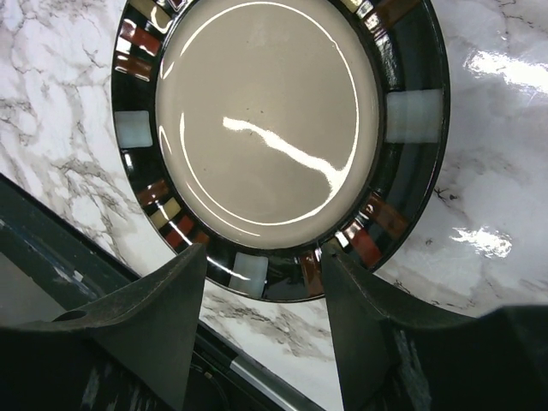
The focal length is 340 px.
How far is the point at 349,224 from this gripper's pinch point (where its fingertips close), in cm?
6.1

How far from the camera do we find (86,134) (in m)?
0.331

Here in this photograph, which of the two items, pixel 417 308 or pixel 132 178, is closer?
pixel 417 308

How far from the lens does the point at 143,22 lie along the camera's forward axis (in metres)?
0.215

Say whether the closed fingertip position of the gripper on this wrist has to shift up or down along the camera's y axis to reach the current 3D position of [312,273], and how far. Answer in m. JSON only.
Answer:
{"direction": "down", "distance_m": 0.020}

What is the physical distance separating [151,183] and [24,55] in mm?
236

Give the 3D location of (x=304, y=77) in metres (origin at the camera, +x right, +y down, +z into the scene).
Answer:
(0.016, -0.072, 0.186)

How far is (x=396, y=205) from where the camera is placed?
165mm

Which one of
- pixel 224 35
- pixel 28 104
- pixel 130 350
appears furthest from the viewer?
pixel 28 104

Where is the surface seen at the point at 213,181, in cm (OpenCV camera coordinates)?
(-4.4, -1.8, 23.7)

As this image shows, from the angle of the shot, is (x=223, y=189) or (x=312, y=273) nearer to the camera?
(x=312, y=273)

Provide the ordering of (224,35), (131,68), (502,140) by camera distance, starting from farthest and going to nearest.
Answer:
1. (131,68)
2. (224,35)
3. (502,140)

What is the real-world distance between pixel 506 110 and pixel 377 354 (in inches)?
6.17

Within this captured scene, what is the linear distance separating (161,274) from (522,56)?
0.611 ft

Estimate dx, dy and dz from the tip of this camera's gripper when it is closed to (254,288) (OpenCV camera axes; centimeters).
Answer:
(-0.8, 3.5, 7.5)

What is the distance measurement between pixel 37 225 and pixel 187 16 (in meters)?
0.370

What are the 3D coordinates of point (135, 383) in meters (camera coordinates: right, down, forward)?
(-0.032, 0.041, 0.077)

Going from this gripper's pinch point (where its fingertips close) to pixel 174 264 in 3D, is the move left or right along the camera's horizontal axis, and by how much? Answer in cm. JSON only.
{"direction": "left", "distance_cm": 3.0}

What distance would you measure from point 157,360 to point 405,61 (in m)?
0.150

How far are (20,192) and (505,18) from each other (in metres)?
0.527

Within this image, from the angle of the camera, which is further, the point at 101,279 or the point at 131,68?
the point at 101,279

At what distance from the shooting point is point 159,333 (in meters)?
0.092

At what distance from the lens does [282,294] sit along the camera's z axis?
0.213m

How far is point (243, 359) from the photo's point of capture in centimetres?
31.3

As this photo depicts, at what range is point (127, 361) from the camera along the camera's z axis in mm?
73

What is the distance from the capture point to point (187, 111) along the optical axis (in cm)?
23.2

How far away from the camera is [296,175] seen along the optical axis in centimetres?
20.4
